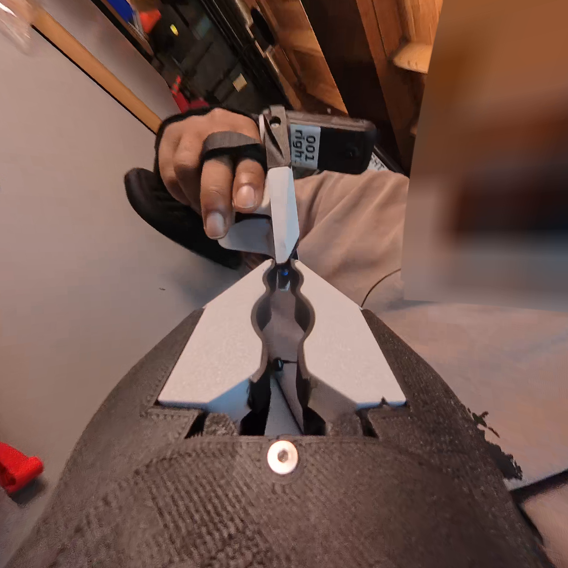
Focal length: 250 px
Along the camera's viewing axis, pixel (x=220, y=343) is 8.1 cm out.
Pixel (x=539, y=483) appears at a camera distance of 19.1 cm.
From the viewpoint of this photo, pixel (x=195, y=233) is 32.6 cm away.
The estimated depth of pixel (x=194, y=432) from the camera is 5.9 cm.
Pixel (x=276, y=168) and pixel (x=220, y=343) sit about 12.1 cm from each other.
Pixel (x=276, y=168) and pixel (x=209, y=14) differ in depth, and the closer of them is pixel (x=276, y=168).
